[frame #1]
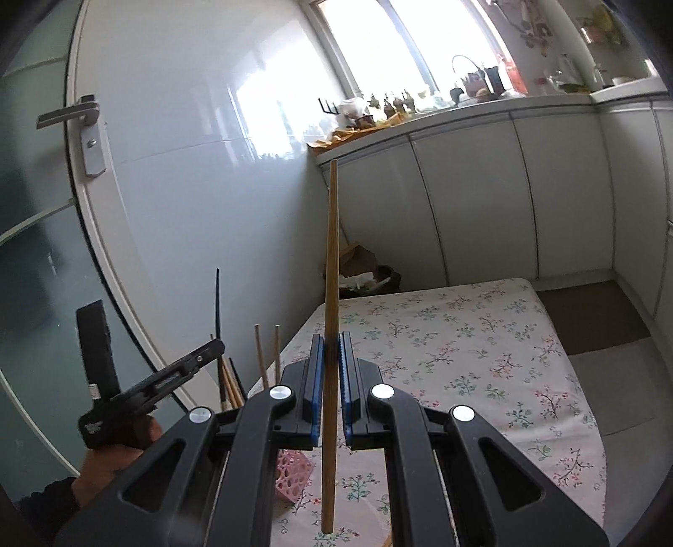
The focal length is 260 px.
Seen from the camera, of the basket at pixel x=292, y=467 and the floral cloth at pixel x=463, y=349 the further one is the floral cloth.
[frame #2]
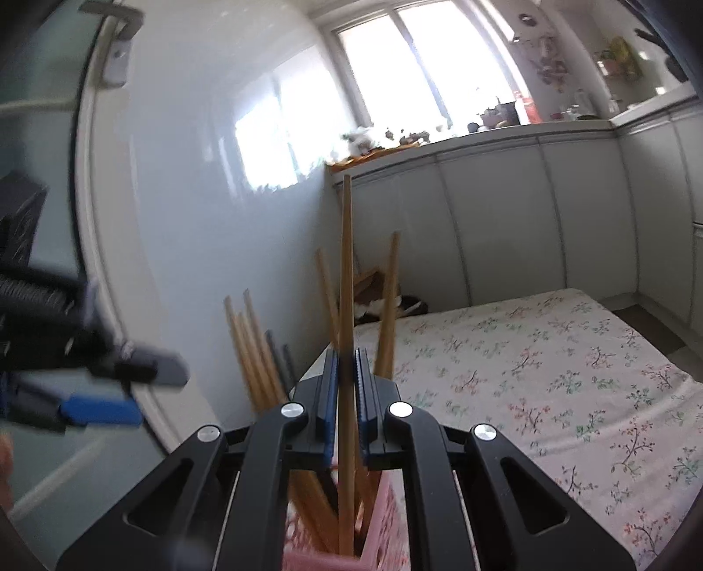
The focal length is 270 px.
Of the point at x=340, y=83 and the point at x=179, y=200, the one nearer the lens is the point at x=179, y=200.
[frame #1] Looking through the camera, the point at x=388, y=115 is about 127.9 centimeters away.
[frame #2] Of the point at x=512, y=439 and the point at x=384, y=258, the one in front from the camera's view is the point at x=512, y=439.
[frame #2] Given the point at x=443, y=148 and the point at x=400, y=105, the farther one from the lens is the point at x=400, y=105.
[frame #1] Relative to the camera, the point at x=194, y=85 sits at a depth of 52.8 centimeters.
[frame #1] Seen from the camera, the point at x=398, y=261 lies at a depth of 107.0 centimeters.
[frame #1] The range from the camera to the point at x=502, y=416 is 25.6 centimeters.
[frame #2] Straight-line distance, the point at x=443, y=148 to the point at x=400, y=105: 91.3 centimeters.
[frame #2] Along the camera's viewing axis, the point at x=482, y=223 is 83.8 centimeters out.
